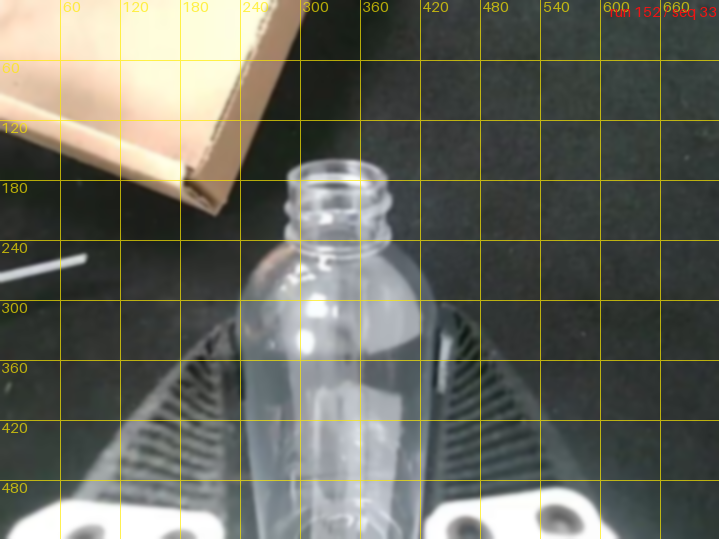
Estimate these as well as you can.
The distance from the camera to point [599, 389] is 0.201 m.
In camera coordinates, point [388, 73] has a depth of 0.206 m.
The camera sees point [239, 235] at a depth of 0.202 m.
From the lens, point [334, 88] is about 0.205 m away.
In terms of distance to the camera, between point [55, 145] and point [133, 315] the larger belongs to point [133, 315].
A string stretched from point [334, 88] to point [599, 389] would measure 0.144 m.
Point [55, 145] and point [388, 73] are 0.112 m apart.
